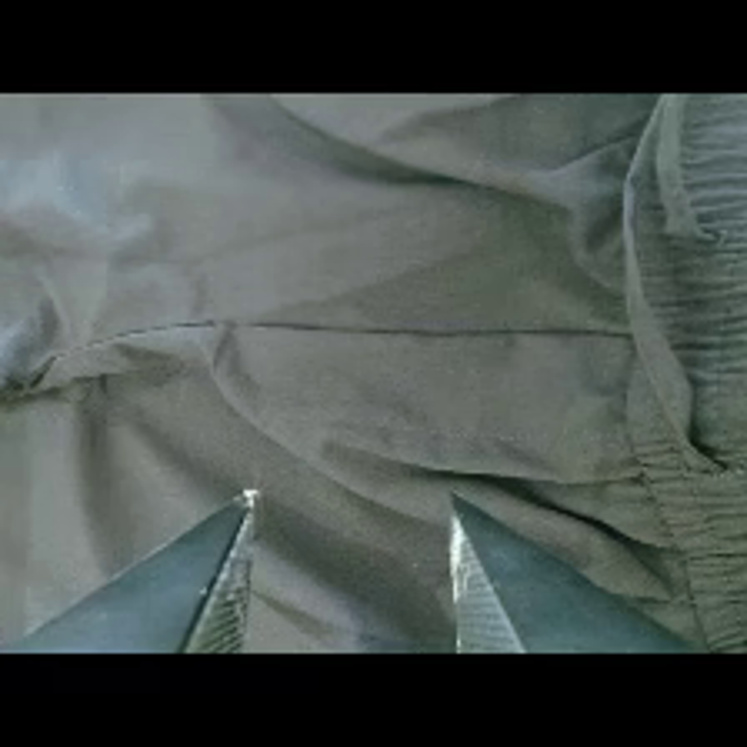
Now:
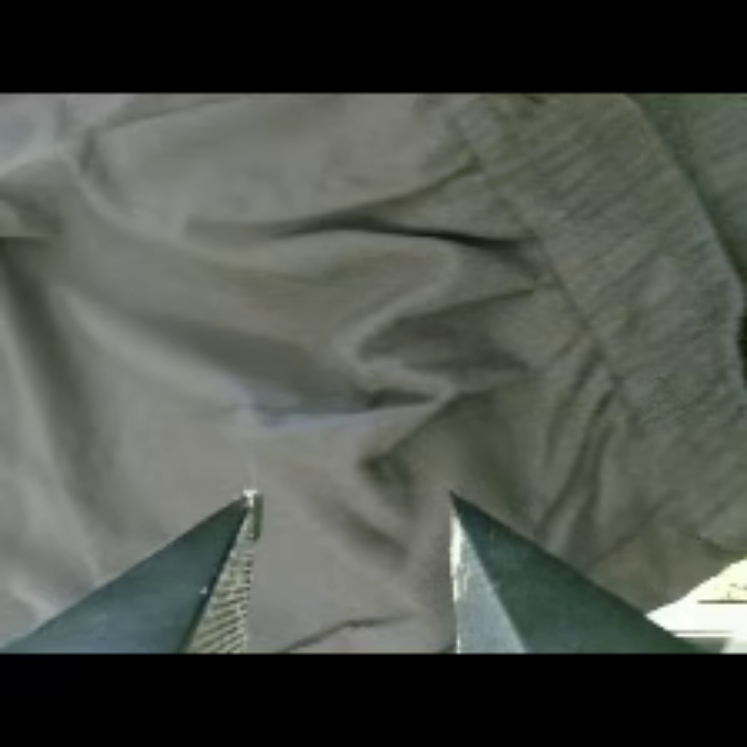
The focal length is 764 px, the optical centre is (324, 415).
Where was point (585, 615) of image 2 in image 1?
on the gripper
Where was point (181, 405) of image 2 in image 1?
hidden
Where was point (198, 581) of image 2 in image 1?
on the gripper
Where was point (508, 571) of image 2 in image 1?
on the gripper
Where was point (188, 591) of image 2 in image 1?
on the gripper
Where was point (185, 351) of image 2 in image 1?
hidden
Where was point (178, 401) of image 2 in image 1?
hidden
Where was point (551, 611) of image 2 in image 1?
on the gripper
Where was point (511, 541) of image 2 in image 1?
on the gripper
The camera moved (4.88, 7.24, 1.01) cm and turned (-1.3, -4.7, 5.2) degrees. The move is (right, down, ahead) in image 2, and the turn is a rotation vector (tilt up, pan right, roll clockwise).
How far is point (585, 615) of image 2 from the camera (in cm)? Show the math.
Same point in image 1: it moves with the camera, so can't triangulate
Estimated depth ≈ 11.1 cm
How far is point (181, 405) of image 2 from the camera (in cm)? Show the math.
Same point in image 1: hidden, so can't triangulate
Estimated depth ≈ 32.8 cm
